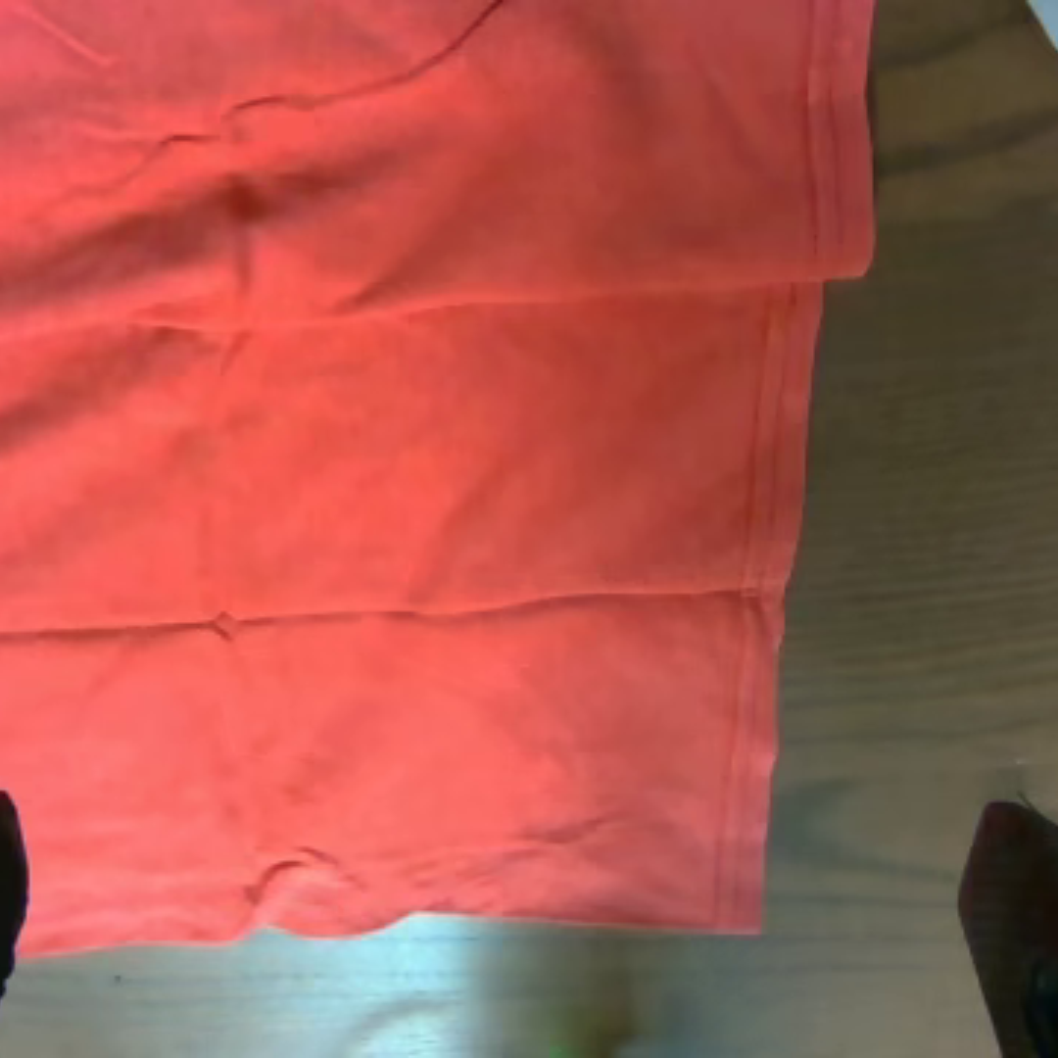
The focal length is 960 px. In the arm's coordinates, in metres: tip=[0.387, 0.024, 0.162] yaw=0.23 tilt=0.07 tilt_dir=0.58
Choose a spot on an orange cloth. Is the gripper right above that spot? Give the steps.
Orange cloth: at (186, 357)
Spot straight below the gripper: (453, 400)
Error right in the image ≈ -0.068 m
Error up in the image ≈ 0.012 m
Image right, in the arm's axes = (cos(yaw), sin(yaw)) = (cos(0.23), sin(0.23)) = (0.974, 0.228)
Image up, in the arm's axes = (-sin(yaw), cos(yaw)) = (-0.228, 0.974)
Move = error right × image right + error up × image up = -0.068 × (0.974, 0.228) + 0.012 × (-0.228, 0.974) = (-0.069, -0.004) m
Target = tip + move = (0.387, 0.024) + (-0.069, -0.004) = (0.318, 0.020) m
Length of the move = √((-0.069)² + (-0.004)²) = 0.069 m
Lined up (within 0.02 m)? 0.069 ≥ 0.02, so no
